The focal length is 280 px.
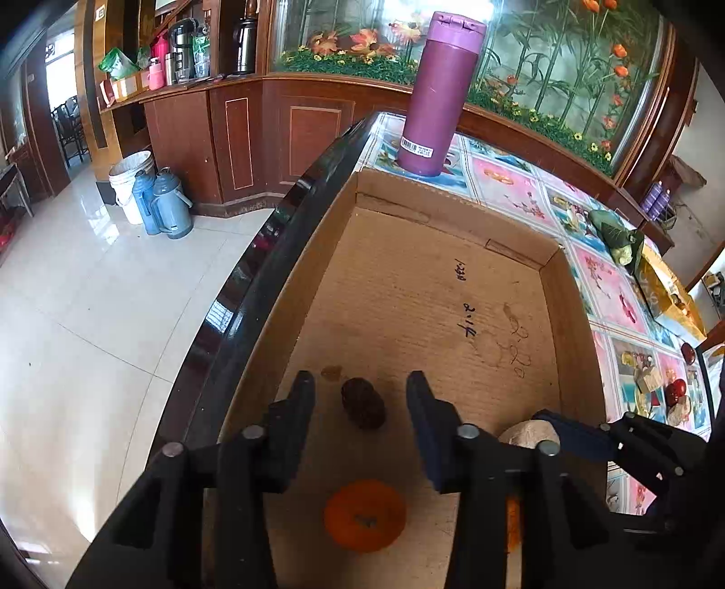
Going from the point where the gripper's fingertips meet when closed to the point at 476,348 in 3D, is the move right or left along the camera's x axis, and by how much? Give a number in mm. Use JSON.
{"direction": "right", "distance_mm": 78}

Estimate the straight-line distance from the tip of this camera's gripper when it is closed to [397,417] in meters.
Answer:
0.034

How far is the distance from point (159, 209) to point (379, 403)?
1432 mm

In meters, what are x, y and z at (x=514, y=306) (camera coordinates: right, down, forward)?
(0.124, 0.001, 0.202)

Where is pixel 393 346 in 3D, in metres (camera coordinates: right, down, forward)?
(0.020, 0.025, 0.166)

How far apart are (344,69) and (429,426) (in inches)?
49.71

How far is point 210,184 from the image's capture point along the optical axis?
113.4 cm

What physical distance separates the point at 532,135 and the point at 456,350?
4.047 feet

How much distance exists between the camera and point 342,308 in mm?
177

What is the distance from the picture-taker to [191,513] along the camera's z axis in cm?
4.8

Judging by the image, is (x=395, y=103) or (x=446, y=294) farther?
(x=395, y=103)

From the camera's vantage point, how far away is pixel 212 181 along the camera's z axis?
1.121 meters

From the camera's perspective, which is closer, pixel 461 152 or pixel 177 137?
pixel 461 152

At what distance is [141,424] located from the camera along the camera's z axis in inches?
27.13

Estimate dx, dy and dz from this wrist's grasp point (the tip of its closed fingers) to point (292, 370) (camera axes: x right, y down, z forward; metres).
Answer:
(-0.038, 0.001, 0.017)

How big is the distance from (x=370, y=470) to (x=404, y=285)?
0.124 meters

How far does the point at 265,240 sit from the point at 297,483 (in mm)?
180

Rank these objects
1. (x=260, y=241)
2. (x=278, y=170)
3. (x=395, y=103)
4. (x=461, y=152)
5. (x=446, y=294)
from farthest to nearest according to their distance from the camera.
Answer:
(x=278, y=170), (x=395, y=103), (x=461, y=152), (x=260, y=241), (x=446, y=294)

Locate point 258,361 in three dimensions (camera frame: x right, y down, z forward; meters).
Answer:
(-0.046, 0.026, 0.119)

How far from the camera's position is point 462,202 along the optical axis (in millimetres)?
218

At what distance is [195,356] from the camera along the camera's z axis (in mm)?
153

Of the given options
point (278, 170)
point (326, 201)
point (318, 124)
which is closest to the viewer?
point (326, 201)

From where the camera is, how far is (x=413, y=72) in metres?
0.824

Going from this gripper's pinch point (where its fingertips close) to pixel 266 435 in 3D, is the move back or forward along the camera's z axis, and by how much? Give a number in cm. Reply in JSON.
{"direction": "back", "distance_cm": 5.6}

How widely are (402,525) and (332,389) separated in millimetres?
80

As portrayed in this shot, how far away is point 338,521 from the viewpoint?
0.086m

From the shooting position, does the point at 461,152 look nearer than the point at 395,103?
Yes
